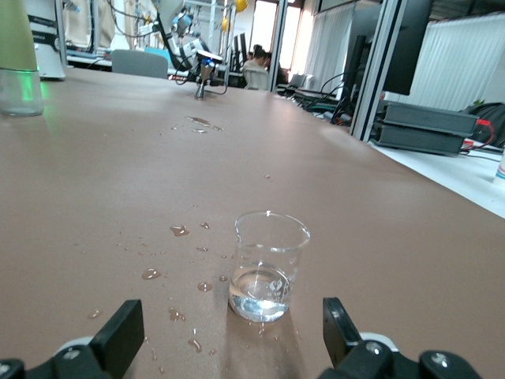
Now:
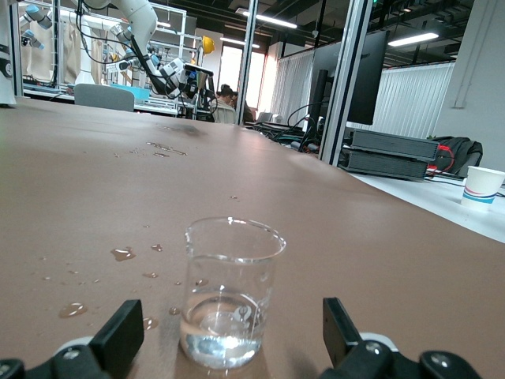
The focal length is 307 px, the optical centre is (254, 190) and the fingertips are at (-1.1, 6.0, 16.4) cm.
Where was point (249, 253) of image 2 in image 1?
[281, 243]
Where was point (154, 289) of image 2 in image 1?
[206, 260]
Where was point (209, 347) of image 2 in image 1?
[249, 306]
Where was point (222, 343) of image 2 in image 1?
[260, 304]
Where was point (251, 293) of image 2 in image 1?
[282, 268]
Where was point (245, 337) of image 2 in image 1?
[277, 301]
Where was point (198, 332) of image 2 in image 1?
[242, 295]
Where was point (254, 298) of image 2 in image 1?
[284, 273]
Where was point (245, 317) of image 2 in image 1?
[278, 288]
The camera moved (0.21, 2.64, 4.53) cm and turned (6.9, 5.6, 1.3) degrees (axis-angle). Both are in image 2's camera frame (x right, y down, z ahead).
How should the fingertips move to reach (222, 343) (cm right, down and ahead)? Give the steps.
Match in image 1: (260, 304)
Lens distortion: small
Without the rotation = (260, 304) rotated by (-6.9, -5.6, -1.3) degrees = (233, 349)
Shift in x = 233 - 222 = 11 px
Pixels from centre = 233 - 254 = -21 px
Depth = (focal length · move right - pixels from centre · move ahead) / shift = (307 · 0.21 - (-21) · 4.53) / 11 = (64.47 - (-95.13)) / 11 = 159.6 / 11 = 14.5 cm
Right of the camera = (x - centre x) · depth / focal length = (222 - 254) · 14.5 / 307 = -1.5 cm
Down from the camera = (y - centre y) · depth / focal length = (343 - 190) · 14.5 / 307 = 7.2 cm
Offset = (right, down, depth) - fingertips = (-1.5, 7.2, 14.5) - (-1.1, 6.0, 16.4) = (-0.4, 1.2, -1.9) cm
Between the fingers? maybe
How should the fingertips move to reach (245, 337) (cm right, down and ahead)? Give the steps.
Match in image 1: (277, 301)
Lens distortion: small
Without the rotation = (277, 301) rotated by (-6.9, -5.6, -1.3) degrees = (250, 344)
Shift in y = 344 - 337 = 7 px, too small to triangulate
Depth by eye ≈ 15.4 cm
Right of the camera = (x - centre x) · depth / focal length = (245 - 254) · 15.4 / 307 = -0.5 cm
Down from the camera = (y - centre y) · depth / focal length = (337 - 190) · 15.4 / 307 = 7.4 cm
Offset = (right, down, depth) - fingertips = (-0.5, 7.4, 15.4) - (-1.1, 6.0, 16.4) = (0.6, 1.4, -1.0) cm
Between the fingers? maybe
